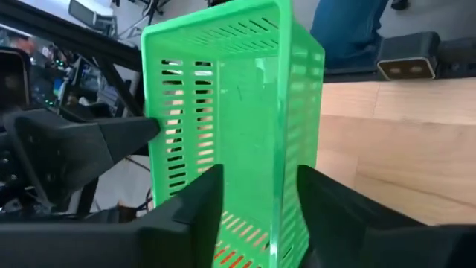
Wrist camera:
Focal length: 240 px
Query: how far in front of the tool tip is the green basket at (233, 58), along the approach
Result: 0.102m
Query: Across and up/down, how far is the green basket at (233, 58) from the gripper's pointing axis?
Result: Left: 0.015m, then up: 0.048m
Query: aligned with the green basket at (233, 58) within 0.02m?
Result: No
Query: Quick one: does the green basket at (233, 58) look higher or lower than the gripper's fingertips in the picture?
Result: Higher
